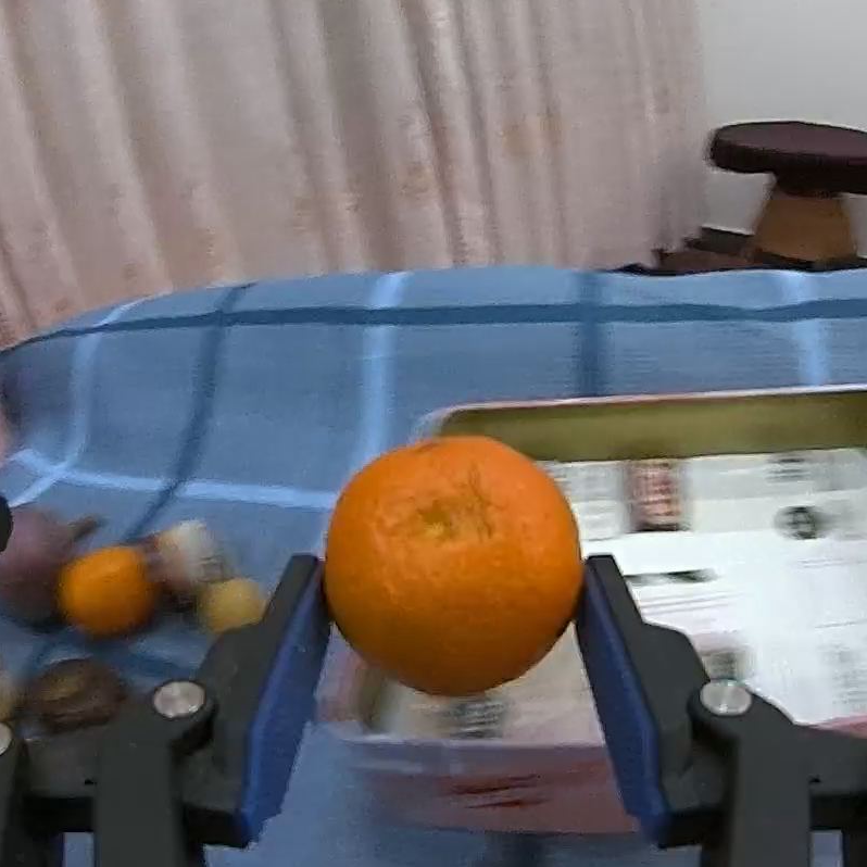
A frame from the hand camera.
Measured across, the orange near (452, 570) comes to 4.3 cm.
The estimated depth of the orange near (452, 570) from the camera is 9.9 cm.
